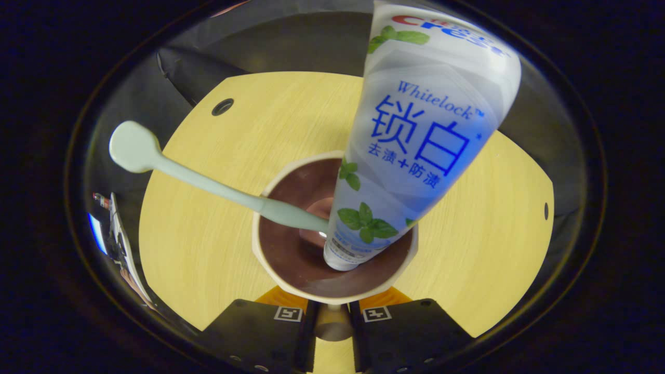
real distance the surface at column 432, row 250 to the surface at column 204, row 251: 0.309m
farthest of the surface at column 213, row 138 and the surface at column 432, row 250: the surface at column 213, row 138
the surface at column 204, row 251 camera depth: 0.170m
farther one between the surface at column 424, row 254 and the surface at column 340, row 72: the surface at column 340, row 72
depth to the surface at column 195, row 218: 0.183m
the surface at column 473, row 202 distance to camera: 0.180m
